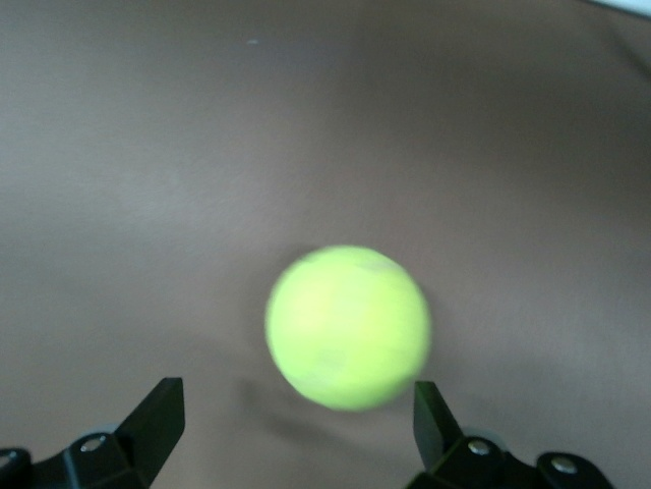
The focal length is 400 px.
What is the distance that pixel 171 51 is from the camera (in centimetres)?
22.1

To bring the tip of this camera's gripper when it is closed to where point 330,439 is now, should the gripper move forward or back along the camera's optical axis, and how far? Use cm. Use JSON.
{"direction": "forward", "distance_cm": 2.9}

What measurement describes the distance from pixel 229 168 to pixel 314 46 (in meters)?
0.083

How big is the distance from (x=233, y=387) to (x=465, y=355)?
0.117 m

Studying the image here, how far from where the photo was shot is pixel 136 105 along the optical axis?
0.716 ft

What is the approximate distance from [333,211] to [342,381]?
0.086 m

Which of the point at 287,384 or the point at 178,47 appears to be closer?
the point at 287,384

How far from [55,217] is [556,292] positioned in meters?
0.267

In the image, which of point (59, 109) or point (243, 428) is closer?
point (243, 428)

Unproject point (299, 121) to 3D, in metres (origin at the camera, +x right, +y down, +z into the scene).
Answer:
(-0.015, -0.067, 0.213)

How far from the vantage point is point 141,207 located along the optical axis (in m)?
0.211

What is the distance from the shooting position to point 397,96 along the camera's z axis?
212 mm

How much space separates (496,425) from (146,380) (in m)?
0.176

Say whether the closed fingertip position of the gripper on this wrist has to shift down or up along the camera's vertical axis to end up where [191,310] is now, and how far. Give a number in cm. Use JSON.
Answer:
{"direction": "up", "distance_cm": 2.7}

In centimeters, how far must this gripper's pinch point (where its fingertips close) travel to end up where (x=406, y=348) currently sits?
4.7

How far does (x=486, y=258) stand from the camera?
0.652ft

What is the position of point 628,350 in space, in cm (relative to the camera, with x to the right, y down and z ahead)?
(14.6, 5.1, 19.0)

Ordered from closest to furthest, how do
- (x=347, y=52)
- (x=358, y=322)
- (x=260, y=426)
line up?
(x=358, y=322), (x=260, y=426), (x=347, y=52)

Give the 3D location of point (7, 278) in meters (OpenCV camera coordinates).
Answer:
(-0.173, 0.018, 0.211)

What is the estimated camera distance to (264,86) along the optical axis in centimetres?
21.6

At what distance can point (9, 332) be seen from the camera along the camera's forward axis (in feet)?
0.681

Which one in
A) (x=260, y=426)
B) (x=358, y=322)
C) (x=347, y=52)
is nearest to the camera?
(x=358, y=322)

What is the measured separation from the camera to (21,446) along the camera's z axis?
0.201 metres

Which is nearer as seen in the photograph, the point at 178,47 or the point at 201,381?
the point at 201,381

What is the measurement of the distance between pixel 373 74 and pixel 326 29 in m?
0.039

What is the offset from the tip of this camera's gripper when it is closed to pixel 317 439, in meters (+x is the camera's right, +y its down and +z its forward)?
(0.006, 0.036, 0.029)

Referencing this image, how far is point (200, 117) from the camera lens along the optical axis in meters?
0.216
